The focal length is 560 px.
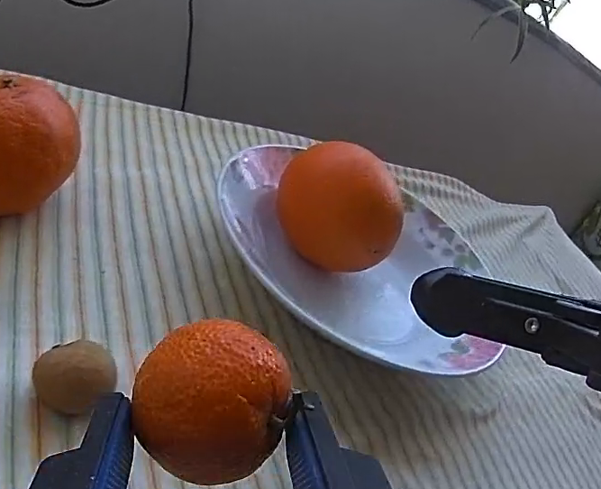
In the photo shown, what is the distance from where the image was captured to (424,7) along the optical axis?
0.595 meters

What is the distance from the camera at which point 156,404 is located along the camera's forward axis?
0.340 feet

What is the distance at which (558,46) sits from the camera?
2.223 ft

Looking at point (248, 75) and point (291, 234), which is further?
point (248, 75)

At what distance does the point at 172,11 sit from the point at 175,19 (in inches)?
0.40

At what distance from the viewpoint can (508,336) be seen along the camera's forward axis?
16.1cm

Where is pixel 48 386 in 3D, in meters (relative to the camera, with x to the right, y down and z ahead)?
(-0.079, 0.045, 0.159)

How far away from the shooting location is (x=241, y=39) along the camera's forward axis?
22.19 inches

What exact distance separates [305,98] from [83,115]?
351 millimetres

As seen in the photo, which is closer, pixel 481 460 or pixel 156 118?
pixel 481 460

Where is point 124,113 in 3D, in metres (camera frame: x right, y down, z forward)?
(-0.115, -0.089, 0.350)

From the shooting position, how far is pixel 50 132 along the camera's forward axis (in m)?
0.216

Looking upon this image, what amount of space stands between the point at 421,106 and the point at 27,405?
621mm

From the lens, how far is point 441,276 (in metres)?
0.177

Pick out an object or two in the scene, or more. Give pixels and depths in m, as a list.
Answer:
- round orange tangerine [213, 401]: 0.103 m

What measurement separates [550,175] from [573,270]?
394 millimetres

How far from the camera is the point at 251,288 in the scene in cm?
27.0

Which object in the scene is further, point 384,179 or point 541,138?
point 541,138
